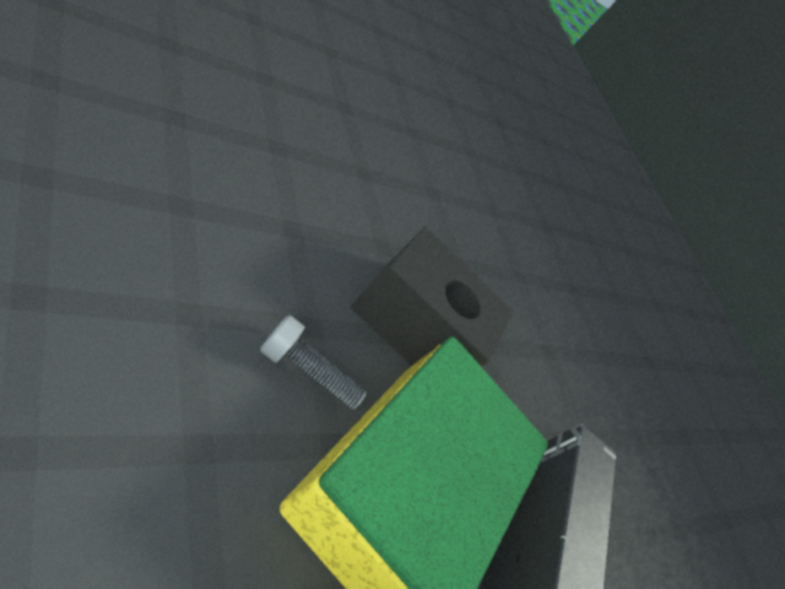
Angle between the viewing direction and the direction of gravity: 50°
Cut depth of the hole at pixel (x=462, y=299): 1 cm
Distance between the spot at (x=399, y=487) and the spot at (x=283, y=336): 7 cm
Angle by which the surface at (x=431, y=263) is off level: 0°
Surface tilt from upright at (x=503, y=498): 90°
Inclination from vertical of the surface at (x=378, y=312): 0°
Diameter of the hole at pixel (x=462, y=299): 2 cm
